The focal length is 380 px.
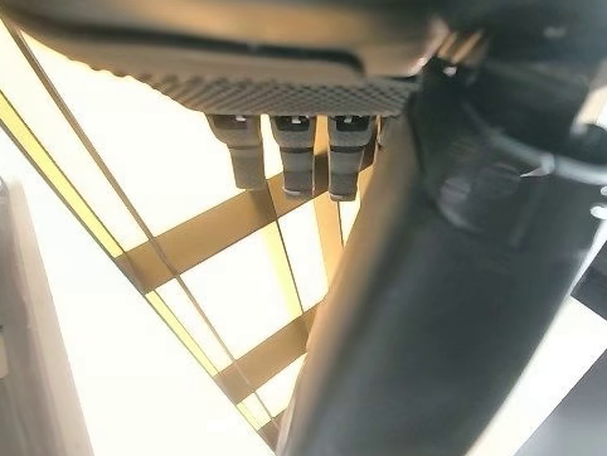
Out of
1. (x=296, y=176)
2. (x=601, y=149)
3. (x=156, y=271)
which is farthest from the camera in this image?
(x=156, y=271)

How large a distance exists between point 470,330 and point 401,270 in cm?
1.5

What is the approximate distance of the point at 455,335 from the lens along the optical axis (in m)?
0.060

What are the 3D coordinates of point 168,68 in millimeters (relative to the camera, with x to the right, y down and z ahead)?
(-21, -25, 63)

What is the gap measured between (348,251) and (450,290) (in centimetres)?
1.9

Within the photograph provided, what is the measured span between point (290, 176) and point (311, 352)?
0.313 ft

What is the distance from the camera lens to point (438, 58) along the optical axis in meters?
0.052

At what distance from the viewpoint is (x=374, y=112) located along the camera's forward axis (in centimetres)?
7.4

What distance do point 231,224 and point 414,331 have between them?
2.662ft

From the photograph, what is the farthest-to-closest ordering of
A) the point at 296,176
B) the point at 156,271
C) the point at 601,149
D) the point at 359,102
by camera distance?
the point at 156,271, the point at 296,176, the point at 359,102, the point at 601,149

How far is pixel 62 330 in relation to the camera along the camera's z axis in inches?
12.28

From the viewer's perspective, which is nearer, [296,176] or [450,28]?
[450,28]

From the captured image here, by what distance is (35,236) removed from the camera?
39.6 centimetres

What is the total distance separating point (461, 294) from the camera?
0.058 m

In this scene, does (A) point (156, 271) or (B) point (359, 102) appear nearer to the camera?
(B) point (359, 102)

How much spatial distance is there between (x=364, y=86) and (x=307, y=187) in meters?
0.108

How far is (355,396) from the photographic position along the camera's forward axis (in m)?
0.069

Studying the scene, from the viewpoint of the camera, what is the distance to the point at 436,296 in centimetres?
5.9

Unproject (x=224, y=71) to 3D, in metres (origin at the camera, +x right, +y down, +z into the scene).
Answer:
(-0.012, -0.025, 0.063)

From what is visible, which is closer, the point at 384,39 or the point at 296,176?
the point at 384,39

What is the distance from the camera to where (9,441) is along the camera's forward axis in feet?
0.816

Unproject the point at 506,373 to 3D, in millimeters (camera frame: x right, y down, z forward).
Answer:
(34, 24, 61)
